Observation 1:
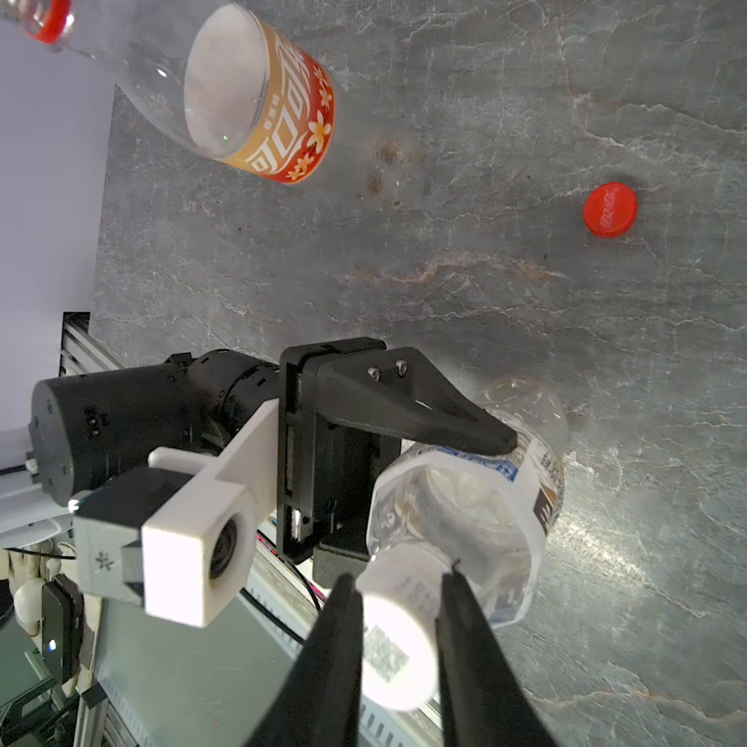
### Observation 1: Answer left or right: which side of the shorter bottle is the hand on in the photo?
Left

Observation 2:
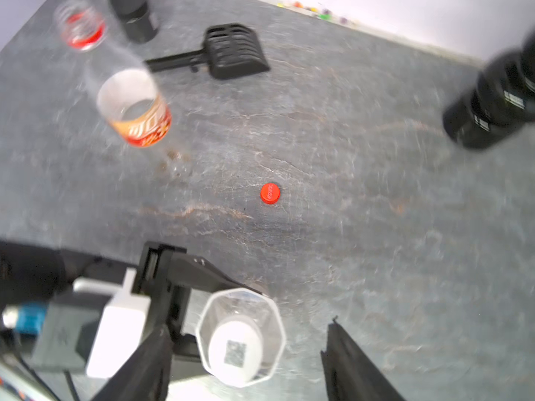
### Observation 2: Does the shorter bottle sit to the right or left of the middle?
Left

